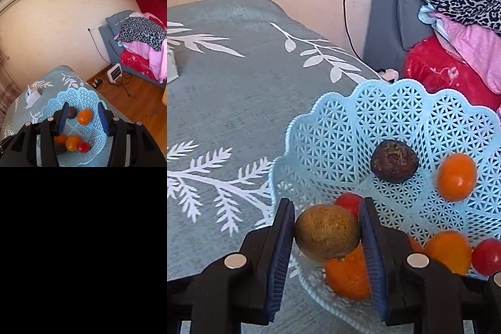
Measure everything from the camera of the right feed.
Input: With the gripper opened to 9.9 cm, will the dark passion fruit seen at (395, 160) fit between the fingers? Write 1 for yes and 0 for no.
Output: 1
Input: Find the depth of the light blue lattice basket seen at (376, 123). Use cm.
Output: Approx. 26 cm.
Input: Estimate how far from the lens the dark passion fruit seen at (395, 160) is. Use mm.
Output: Approx. 230 mm.
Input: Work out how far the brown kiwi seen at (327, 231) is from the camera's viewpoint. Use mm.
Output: Approx. 108 mm.
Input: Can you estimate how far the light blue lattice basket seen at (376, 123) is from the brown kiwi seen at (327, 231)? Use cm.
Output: Approx. 16 cm.
